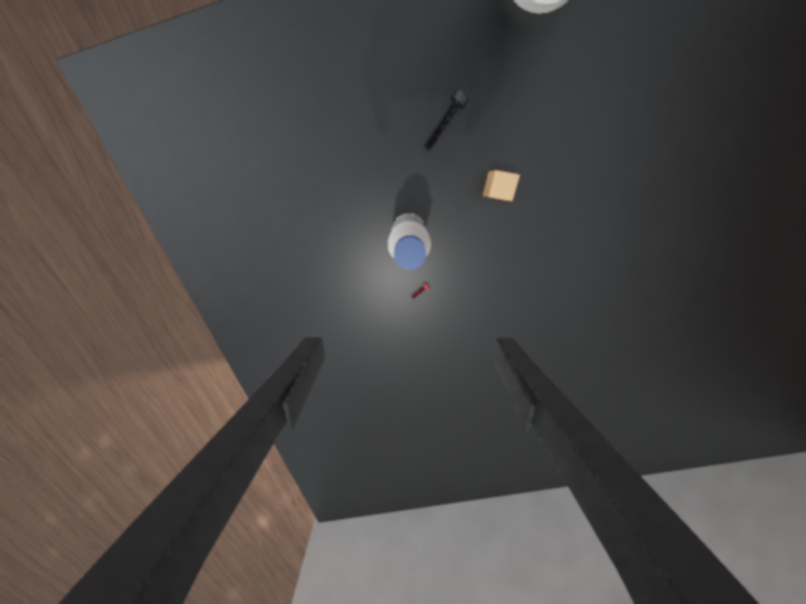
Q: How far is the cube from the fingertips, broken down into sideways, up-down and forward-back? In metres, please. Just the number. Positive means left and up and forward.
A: [-0.109, 0.054, 0.268]
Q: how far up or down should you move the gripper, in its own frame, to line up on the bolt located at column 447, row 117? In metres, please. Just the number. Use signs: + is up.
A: 0.126
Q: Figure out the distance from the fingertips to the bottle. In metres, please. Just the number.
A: 0.154
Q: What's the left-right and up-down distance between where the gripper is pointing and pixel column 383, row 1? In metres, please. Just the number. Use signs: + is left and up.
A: [0.028, 0.232]
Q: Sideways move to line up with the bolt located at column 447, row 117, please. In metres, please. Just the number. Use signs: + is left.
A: -0.044
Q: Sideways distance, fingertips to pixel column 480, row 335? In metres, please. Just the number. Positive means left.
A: -0.115
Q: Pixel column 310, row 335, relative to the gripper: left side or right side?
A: left
